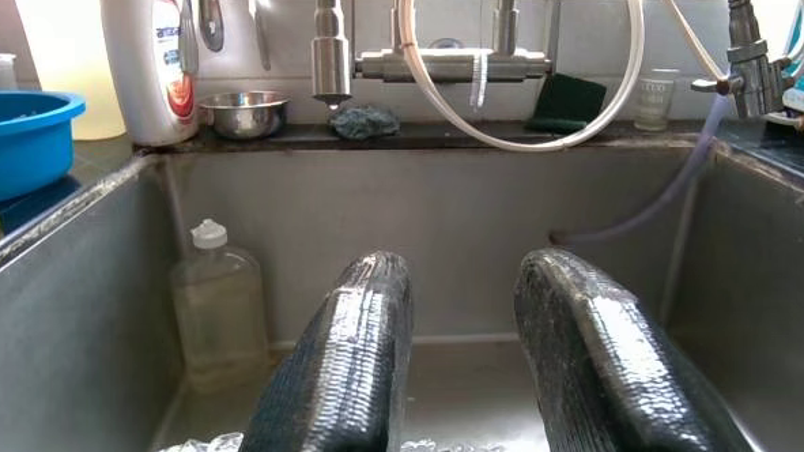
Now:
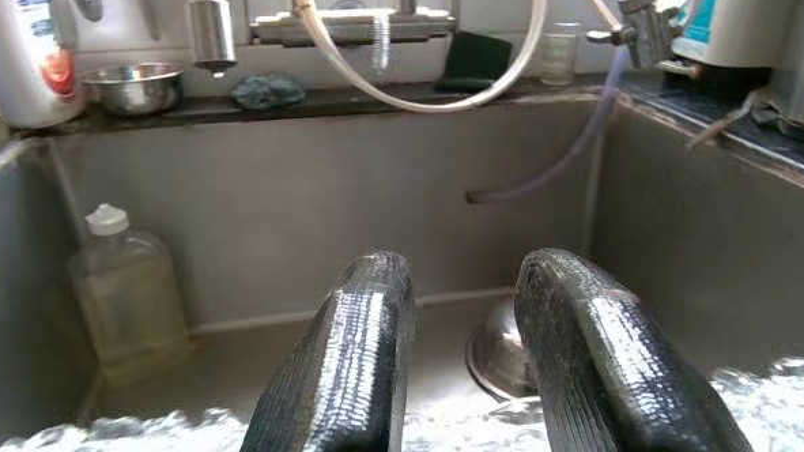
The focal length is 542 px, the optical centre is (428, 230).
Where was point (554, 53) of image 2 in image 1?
[649, 99]
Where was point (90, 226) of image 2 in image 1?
[193, 239]
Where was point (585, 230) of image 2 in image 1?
[670, 280]
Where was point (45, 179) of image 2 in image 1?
[159, 192]
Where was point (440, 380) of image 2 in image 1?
[511, 420]
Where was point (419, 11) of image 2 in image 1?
[517, 53]
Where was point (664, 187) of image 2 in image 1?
[764, 242]
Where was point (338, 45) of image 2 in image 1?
[435, 82]
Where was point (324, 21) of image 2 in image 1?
[424, 58]
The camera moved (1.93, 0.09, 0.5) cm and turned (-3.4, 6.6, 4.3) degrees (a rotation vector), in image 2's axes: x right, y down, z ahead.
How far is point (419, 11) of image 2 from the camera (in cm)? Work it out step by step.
Match in image 1: (517, 53)
Lens distortion: small
Without the rotation = (517, 53) rotated by (3.4, -6.6, -4.3) degrees = (440, 15)
Disparity in x = 440 − 419 = 21 px
Pixels from centre = 440 − 428 = 12 px
Depth = (focal length × move right − pixels from centre × move ahead) ÷ disparity = (542 × 1.93 − 12 × 0.5) ÷ 21 = (1046.06 − 6) ÷ 21 = 1040.06 ÷ 21 = 49.5 cm
